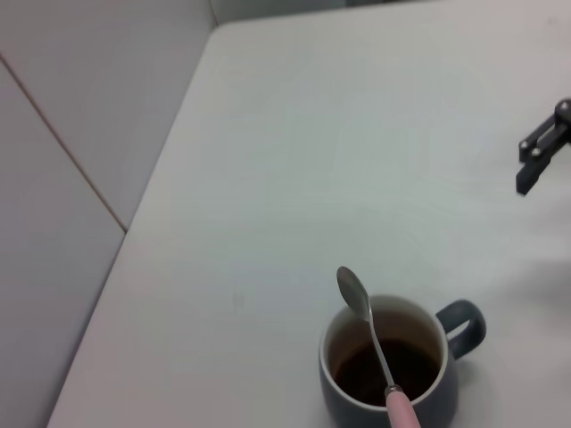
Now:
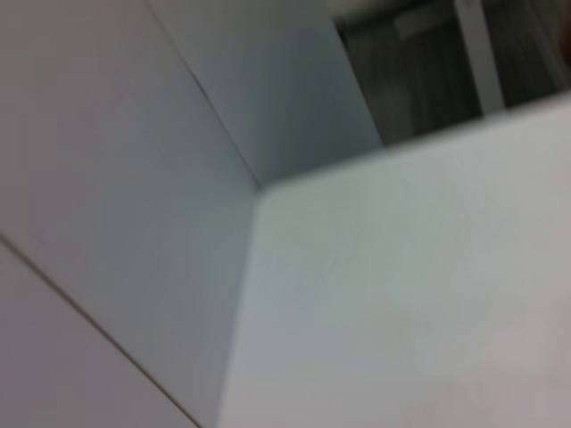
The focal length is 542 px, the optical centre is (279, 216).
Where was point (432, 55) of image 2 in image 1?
out of view
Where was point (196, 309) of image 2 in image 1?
[133, 116]
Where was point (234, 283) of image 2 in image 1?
[175, 105]
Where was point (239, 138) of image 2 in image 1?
out of view
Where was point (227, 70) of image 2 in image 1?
out of view
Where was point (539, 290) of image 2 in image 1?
[472, 144]
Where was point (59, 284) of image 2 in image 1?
out of view
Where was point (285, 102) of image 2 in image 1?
out of view
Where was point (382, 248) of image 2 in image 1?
[331, 92]
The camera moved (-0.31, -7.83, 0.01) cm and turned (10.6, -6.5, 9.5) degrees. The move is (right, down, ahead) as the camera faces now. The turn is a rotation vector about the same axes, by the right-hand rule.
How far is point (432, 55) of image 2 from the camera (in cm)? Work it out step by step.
Match in image 1: out of view, so can't triangulate
Depth ≈ 207.0 cm
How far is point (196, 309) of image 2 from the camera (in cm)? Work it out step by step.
Match in image 1: (133, 116)
Lens distortion: small
Corrected for the turn = (133, 116) rotated by (-10.6, 6.5, -9.5) degrees = (193, 238)
Parallax in y = 238 - 309 = -71 px
Pixels from centre = 238 - 216 = 22 px
Depth = (focal length · move down - pixels from centre · move ahead) / parallax = (542 · (-7.83) - 22 · 0.01) / (-71) = (-4243.86 - 0.22) / (-71) = -4244.08 / (-71) = 59.8 cm
